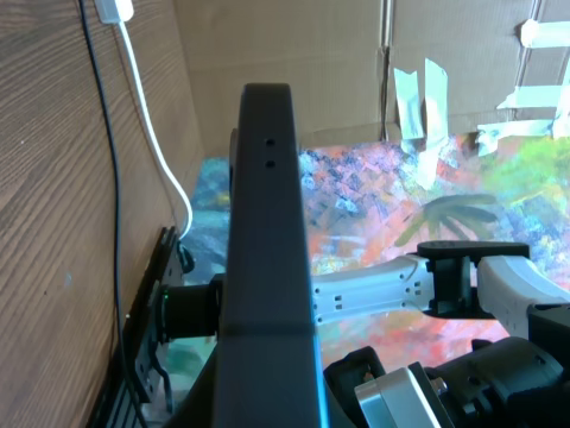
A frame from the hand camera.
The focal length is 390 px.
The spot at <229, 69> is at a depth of 86 centimeters.
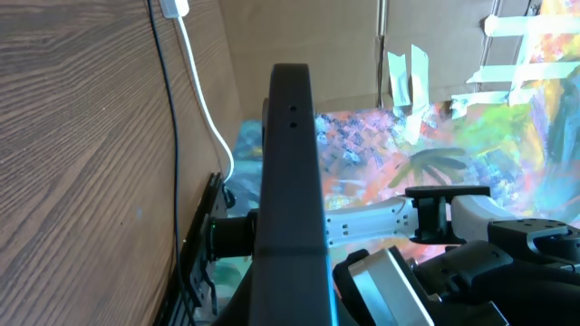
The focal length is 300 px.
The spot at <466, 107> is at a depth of 98 centimeters.
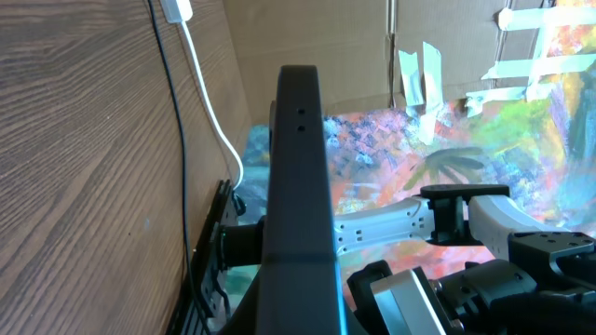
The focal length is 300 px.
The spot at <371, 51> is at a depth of 87 centimeters.
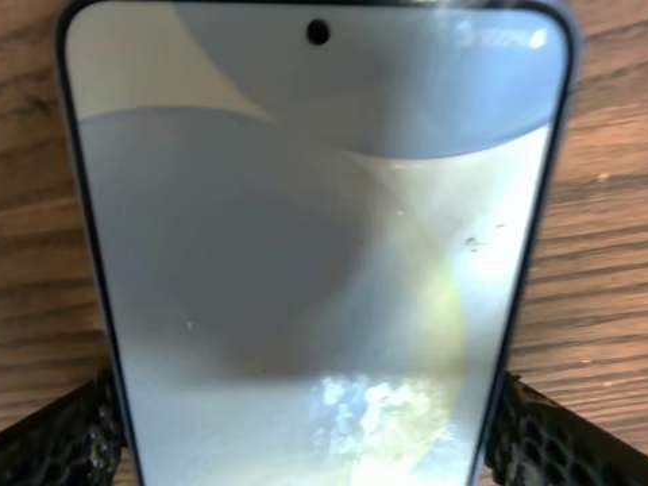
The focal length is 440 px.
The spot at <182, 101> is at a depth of 7 centimeters.
